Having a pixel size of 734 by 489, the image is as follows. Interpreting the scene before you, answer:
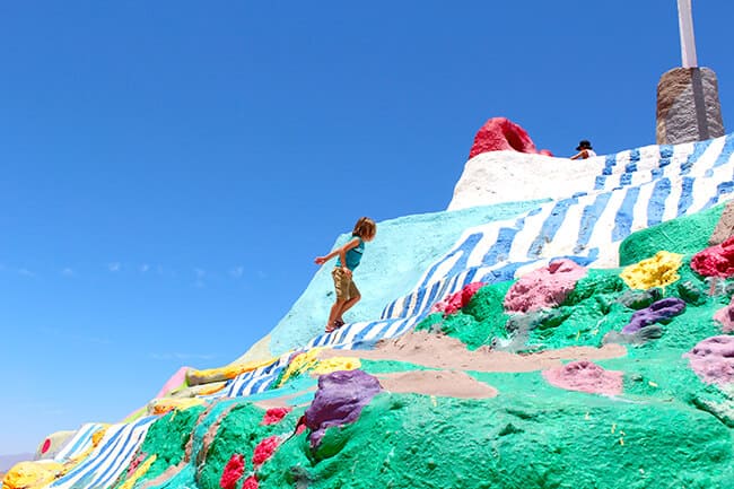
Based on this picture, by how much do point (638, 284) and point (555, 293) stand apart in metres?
0.55

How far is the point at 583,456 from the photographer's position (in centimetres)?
260

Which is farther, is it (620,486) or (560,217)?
(560,217)

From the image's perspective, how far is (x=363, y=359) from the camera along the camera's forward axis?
4.93 meters

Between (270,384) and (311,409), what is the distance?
362 centimetres

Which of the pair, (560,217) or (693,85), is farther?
(693,85)

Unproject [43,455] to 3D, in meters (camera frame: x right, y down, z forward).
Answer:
(-4.95, 3.23, 11.54)

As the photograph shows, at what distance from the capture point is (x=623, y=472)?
2555mm

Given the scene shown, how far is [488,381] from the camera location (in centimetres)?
376

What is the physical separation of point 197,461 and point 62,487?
11.7ft

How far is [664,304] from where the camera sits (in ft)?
14.5

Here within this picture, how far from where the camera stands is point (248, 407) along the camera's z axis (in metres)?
3.96

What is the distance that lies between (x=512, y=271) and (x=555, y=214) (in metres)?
2.72

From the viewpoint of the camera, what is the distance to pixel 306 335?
1334 centimetres

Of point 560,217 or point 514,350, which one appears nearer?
point 514,350

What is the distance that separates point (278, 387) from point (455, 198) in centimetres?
1124

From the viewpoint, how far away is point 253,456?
11.8ft

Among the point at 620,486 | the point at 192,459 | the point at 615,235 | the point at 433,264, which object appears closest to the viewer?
the point at 620,486

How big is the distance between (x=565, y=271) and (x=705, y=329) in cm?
157

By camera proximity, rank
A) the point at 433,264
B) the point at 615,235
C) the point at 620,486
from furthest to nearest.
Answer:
the point at 433,264 > the point at 615,235 > the point at 620,486

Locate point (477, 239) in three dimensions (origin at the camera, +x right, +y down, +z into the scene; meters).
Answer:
(1.71, -0.07, 11.70)

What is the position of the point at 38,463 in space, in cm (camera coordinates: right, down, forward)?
(-414, 277, 952)

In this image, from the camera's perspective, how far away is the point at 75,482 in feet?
22.7
